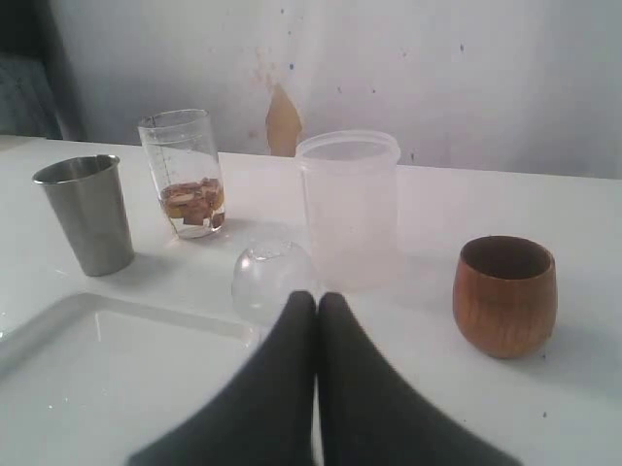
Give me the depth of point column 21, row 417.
Approx. 0.374 metres
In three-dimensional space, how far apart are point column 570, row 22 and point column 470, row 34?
Approx. 0.141 metres
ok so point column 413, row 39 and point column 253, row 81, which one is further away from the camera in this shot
Point column 253, row 81
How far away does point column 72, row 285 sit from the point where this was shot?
Approx. 0.548 metres
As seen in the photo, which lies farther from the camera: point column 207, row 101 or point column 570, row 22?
Point column 207, row 101
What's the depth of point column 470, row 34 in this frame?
Approx. 0.772 metres
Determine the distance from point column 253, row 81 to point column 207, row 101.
Approx. 0.141 metres
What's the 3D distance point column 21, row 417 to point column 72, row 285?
Approx. 0.196 metres
